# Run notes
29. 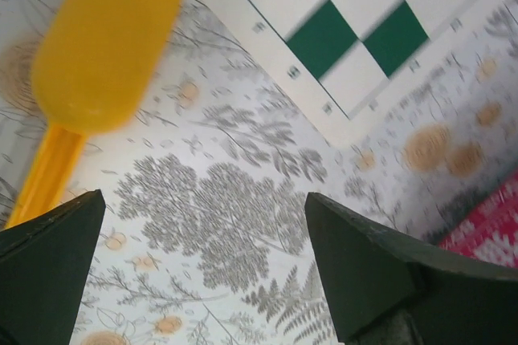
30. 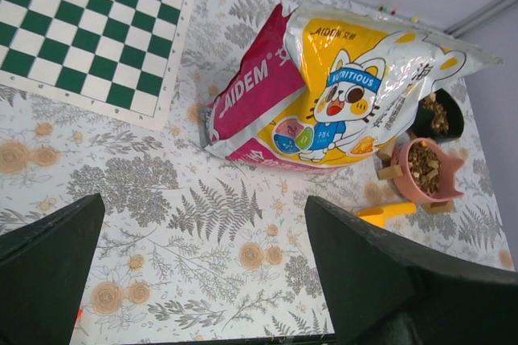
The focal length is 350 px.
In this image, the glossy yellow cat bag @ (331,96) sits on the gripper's right.
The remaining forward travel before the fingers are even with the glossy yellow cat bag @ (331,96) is two hundred thirty-nine millimetres.
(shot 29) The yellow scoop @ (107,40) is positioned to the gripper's left.
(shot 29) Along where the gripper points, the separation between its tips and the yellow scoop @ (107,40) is sixty-seven millimetres.
